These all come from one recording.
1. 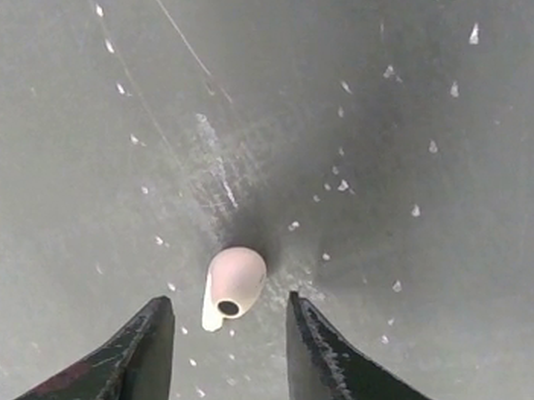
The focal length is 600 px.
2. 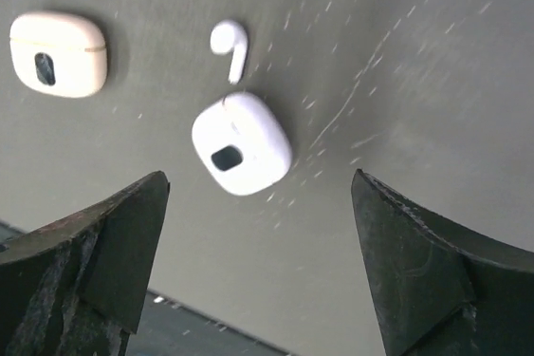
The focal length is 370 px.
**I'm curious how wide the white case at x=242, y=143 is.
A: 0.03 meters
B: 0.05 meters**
B

